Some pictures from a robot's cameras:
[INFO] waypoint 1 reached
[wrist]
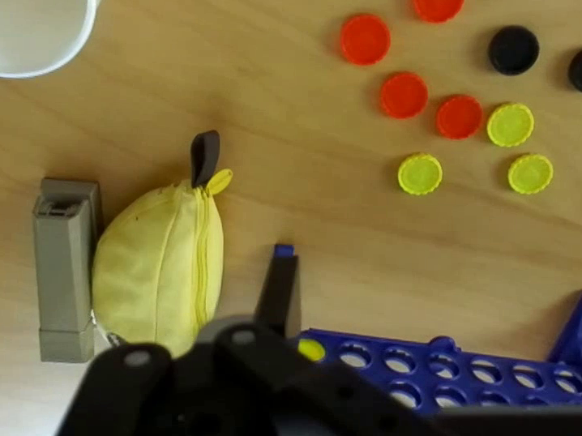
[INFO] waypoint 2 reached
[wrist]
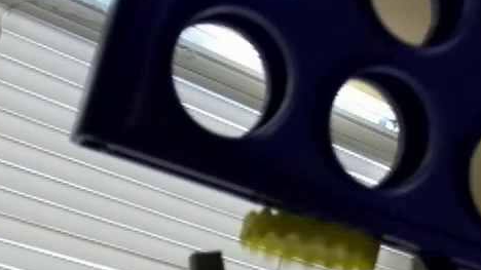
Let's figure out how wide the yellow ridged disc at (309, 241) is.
1.1 cm
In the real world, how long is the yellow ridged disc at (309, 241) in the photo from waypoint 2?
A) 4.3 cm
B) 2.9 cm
B
